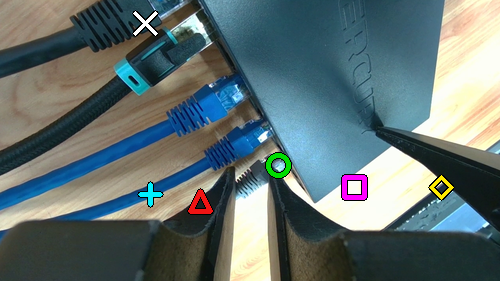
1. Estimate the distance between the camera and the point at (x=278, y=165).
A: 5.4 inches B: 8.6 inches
A
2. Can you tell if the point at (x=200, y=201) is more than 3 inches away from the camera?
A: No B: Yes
B
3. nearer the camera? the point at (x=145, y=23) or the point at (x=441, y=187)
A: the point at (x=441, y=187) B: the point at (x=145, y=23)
B
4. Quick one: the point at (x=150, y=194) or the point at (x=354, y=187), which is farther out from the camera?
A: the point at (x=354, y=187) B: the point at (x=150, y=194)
A
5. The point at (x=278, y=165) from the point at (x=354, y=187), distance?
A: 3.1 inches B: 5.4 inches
B
